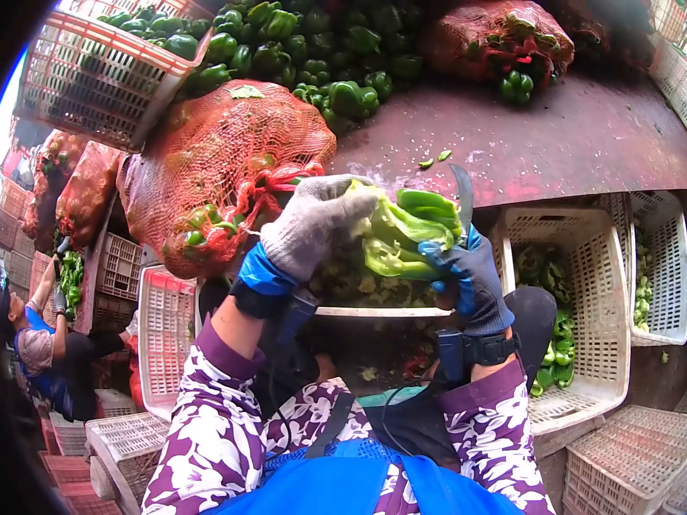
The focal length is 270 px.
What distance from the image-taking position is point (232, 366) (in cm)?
28.4

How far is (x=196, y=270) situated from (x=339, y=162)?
14.30 inches

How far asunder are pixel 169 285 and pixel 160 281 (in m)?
0.05

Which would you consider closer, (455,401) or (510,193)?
(455,401)

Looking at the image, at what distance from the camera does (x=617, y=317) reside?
14.31 inches

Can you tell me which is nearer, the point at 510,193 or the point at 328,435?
the point at 328,435

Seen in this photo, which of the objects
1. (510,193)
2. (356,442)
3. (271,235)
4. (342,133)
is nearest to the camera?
(271,235)

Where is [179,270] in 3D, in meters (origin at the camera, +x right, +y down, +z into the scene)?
(-0.275, 0.022, 0.379)

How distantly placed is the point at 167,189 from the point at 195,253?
14.5 cm

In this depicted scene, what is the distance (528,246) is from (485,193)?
37.3cm

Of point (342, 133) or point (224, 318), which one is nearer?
point (224, 318)

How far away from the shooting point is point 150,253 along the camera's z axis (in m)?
0.65

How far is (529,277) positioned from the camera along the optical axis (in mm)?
634

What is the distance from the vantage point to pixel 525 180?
0.42 m

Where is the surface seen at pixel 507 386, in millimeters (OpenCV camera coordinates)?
(188, 157, 241)

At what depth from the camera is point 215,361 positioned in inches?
10.47

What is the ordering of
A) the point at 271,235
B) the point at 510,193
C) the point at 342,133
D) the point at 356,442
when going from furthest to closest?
1. the point at 342,133
2. the point at 510,193
3. the point at 356,442
4. the point at 271,235

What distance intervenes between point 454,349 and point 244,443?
27.3 centimetres

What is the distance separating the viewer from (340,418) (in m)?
0.38

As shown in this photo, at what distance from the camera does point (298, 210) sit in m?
0.26

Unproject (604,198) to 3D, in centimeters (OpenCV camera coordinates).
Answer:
(83.6, -19.0, 52.0)

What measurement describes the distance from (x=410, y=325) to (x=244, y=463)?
25.36 inches

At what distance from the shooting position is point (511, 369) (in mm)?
246
